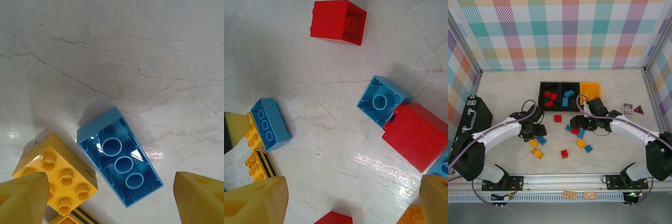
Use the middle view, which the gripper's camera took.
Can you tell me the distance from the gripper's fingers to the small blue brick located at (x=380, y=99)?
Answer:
About 9.2 cm
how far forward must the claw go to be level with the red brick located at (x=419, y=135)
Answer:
About 5.0 cm
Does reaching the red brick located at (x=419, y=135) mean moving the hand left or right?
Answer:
Right
